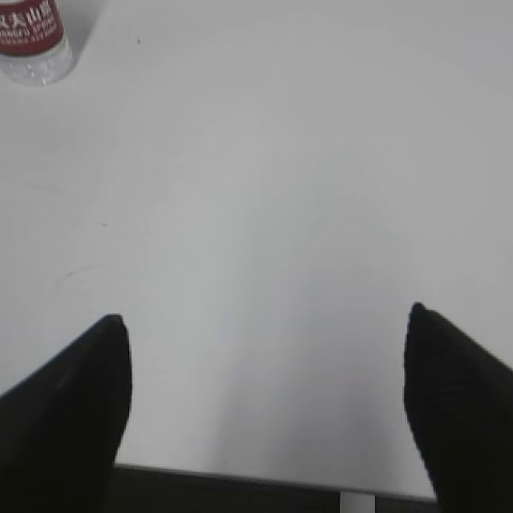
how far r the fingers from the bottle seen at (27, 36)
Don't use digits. Forty-one centimetres.
